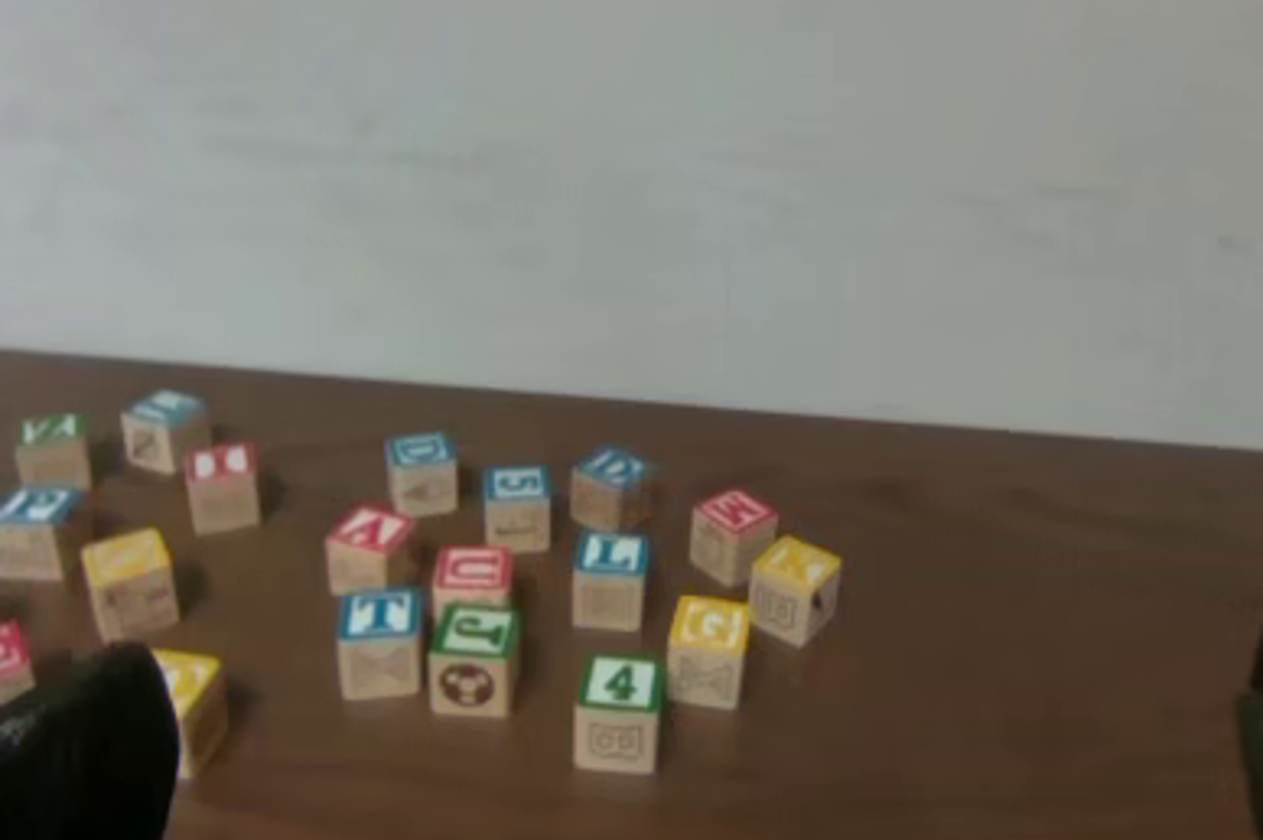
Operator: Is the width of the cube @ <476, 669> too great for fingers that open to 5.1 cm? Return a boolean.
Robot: False
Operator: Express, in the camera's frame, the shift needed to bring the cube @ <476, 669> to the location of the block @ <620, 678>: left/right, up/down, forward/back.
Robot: 5.5 cm to the right, then 0.1 cm down, then 0.8 cm back
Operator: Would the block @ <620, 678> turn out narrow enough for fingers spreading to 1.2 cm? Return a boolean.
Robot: False
